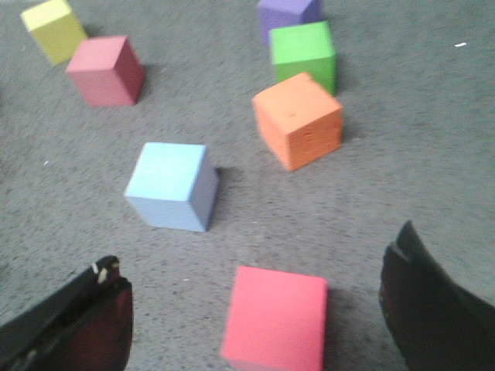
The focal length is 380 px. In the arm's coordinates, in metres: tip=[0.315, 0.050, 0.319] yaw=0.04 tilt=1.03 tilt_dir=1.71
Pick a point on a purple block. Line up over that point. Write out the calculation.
Purple block: pixel (277, 13)
Where the gripper would land: below the picture
Gap right in the picture ~ 0.013 m
Gap up in the picture ~ 0.388 m
Picture right, in the arm's axes = (cos(yaw), sin(yaw)) = (cos(0.04), sin(0.04)) = (0.999, 0.040)
Picture up, in the arm's axes = (-sin(yaw), cos(yaw)) = (-0.040, 0.999)
Move = gap right * picture right + gap up * picture up = 0.013 * (0.999, 0.040) + 0.388 * (-0.040, 0.999) = (-0.003, 0.388) m
New position = tip + move = (0.315, 0.050) + (-0.003, 0.388) = (0.312, 0.438) m
Distance to move = sqrt((-0.003)**2 + 0.388**2) = 0.388 m
Lined up already (within 0.02 m)? 0.388 >= 0.02, so no
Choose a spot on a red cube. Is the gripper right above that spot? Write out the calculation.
Red cube: pixel (277, 312)
Where the gripper would land: below the picture
Gap right in the picture ~ -0.009 m
Gap up in the picture ~ 0.039 m
Picture right, in the arm's axes = (cos(yaw), sin(yaw)) = (cos(0.04), sin(0.04)) = (0.999, 0.040)
Picture up, in the arm's axes = (-sin(yaw), cos(yaw)) = (-0.040, 0.999)
Move = gap right * picture right + gap up * picture up = -0.009 * (0.999, 0.040) + 0.039 * (-0.040, 0.999) = (-0.011, 0.039) m
New position = tip + move = (0.315, 0.050) + (-0.011, 0.039) = (0.304, 0.089) m
Distance to move = sqrt((-0.011)**2 + 0.039**2) = 0.041 m
Lined up (within 0.02 m)? 0.041 >= 0.02, so no
